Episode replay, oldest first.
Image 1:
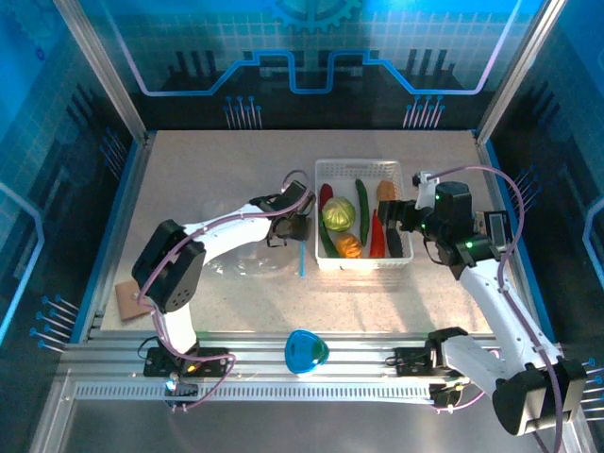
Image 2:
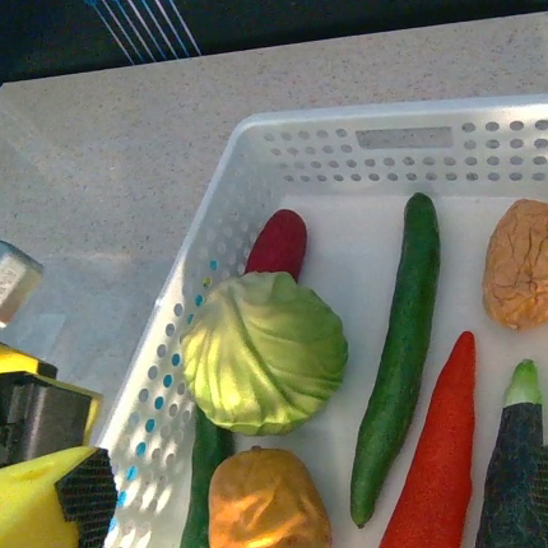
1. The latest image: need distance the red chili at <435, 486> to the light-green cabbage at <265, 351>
11.6 cm
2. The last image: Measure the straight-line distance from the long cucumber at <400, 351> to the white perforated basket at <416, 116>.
15.5 cm
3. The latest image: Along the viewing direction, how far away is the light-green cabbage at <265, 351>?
27.4 cm
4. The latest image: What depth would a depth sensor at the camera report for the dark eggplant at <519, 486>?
25.3 cm
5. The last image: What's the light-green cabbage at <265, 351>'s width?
9.3 cm
